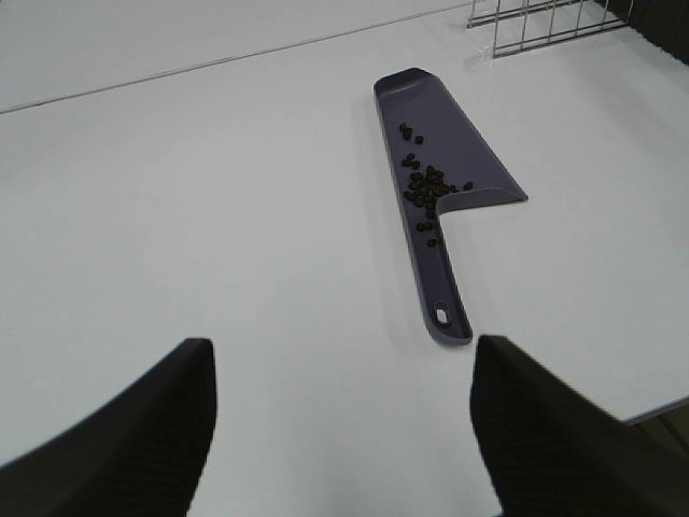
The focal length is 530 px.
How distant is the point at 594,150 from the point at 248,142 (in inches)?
14.04

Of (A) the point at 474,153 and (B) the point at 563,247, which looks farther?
(A) the point at 474,153

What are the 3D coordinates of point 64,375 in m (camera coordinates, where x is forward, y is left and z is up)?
(0.415, 0.215, -0.108)

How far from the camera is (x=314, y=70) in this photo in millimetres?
672

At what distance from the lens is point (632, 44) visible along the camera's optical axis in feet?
2.101

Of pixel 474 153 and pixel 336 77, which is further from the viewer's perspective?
pixel 336 77

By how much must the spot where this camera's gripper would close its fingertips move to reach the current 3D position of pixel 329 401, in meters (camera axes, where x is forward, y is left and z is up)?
(0.258, 0.009, -0.087)

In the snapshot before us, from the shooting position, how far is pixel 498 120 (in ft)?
1.869

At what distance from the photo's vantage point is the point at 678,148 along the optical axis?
51.7 cm

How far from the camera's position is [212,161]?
1.869 feet

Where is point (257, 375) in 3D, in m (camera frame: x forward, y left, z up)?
(0.397, 0.063, -0.105)

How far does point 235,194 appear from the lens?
531mm

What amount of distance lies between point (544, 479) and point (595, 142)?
514 mm

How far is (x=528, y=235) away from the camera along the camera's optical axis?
462 mm

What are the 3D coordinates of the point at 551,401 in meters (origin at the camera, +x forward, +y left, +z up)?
(0.089, -0.035, -0.028)

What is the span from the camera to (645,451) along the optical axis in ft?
0.244

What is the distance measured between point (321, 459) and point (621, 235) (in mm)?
307

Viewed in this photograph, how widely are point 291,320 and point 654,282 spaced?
0.287m

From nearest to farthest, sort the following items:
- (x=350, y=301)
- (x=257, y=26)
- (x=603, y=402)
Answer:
(x=603, y=402) → (x=350, y=301) → (x=257, y=26)

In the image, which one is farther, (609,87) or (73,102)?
(73,102)

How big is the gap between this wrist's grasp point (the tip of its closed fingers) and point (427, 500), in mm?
254

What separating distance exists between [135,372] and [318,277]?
0.160 meters

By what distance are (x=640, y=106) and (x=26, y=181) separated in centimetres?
65.6

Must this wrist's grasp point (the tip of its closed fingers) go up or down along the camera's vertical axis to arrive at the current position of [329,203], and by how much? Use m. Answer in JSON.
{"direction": "up", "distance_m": 0.062}

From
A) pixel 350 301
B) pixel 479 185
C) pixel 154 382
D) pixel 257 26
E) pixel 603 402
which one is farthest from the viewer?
pixel 257 26

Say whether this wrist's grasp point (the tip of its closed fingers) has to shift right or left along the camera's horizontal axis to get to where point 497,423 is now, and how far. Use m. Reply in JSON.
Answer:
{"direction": "right", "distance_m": 0.030}

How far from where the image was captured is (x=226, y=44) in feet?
2.424
